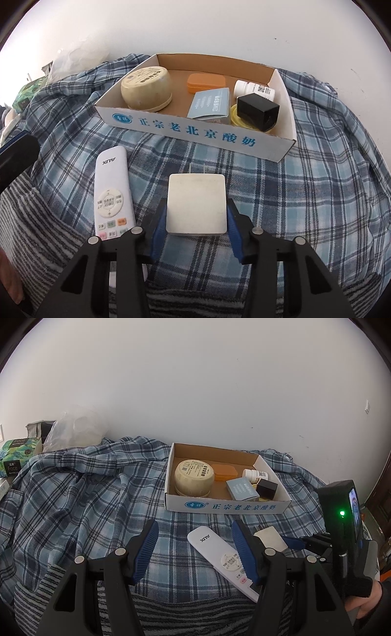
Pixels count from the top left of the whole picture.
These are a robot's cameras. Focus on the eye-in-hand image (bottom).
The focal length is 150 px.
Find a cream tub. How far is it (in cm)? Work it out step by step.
Pixel: (194, 477)
Opposite edges: (174, 477), (214, 480)
Apparent size = √((214 − 174)² + (480 − 477)²) = 40 px
True size ≈ 7.0 cm
Depth = focal length × true size ÷ apparent size = 150 × 7.0 ÷ 40 = 26.2 cm
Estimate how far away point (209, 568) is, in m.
0.174
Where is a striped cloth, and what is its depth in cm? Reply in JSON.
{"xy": [171, 611], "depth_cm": 11.2}
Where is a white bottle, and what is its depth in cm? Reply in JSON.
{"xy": [255, 473], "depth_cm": 32.4}
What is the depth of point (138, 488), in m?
0.280
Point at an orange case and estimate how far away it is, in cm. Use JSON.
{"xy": [223, 472], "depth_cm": 32.6}
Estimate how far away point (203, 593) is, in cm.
14.6
